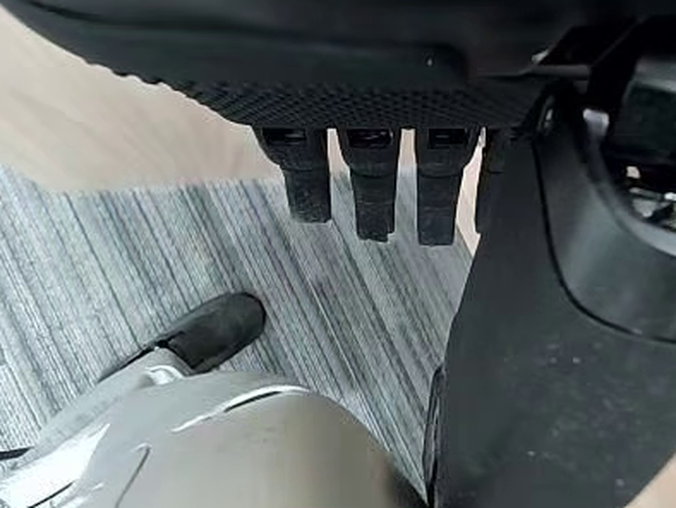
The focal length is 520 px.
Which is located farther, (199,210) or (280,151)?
(199,210)

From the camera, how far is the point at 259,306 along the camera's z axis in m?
0.60

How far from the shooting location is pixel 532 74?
2.56 inches

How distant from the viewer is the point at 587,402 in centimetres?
6.1

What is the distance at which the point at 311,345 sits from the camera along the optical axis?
2.049ft

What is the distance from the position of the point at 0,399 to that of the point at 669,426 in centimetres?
67.5

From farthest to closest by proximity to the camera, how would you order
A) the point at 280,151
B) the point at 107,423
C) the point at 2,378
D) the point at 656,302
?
1. the point at 2,378
2. the point at 107,423
3. the point at 280,151
4. the point at 656,302

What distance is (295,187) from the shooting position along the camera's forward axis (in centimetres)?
16.0

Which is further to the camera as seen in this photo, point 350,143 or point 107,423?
point 107,423

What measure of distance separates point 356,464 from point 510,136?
2.98 inches

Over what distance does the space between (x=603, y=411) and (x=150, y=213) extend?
0.61 meters

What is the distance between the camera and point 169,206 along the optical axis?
618 millimetres

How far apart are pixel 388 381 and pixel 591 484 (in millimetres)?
573

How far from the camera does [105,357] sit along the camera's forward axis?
611mm

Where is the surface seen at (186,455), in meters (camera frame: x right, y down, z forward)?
(-0.034, 0.046, 0.128)

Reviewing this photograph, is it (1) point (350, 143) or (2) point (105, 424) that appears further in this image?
(2) point (105, 424)

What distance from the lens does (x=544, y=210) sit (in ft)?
0.18

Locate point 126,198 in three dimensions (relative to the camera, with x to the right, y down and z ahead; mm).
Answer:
(-230, -63, 615)

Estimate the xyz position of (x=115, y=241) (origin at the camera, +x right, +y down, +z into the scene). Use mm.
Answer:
(-238, -15, 613)

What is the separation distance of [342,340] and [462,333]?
1.830 ft

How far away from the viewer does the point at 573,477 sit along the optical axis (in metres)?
0.07

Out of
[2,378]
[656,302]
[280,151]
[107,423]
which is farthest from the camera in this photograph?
[2,378]
